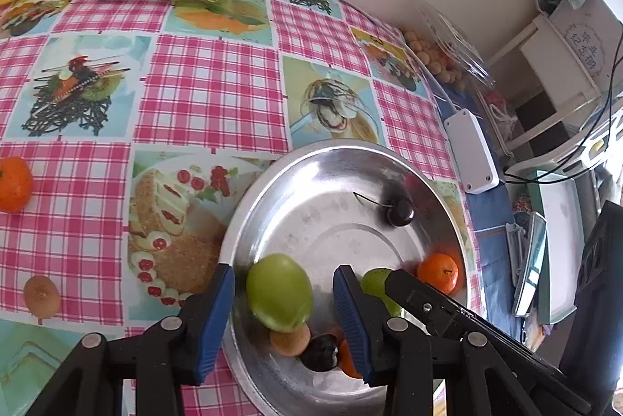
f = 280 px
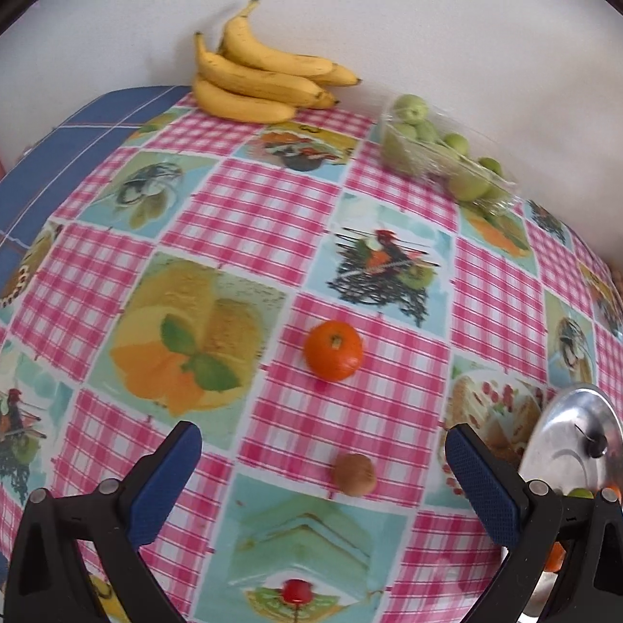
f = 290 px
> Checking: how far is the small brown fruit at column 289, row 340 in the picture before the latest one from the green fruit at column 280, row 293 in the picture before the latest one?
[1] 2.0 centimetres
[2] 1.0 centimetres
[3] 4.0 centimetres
[3] 4.0 centimetres
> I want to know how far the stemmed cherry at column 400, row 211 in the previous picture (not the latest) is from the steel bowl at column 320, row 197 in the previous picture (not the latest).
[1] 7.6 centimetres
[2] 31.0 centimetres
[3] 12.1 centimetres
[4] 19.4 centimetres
[1] 7.6 centimetres
